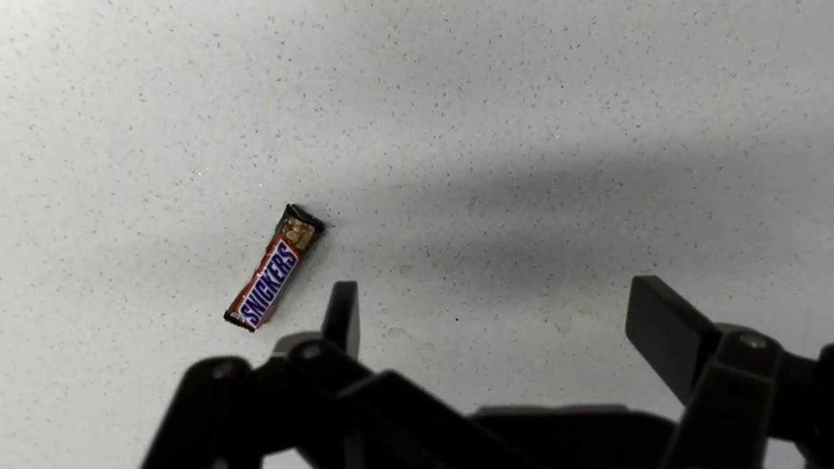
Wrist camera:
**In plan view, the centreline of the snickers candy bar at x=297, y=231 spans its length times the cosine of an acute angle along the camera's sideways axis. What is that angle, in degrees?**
57 degrees.

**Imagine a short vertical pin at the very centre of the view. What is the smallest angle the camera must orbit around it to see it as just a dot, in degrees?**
20 degrees.

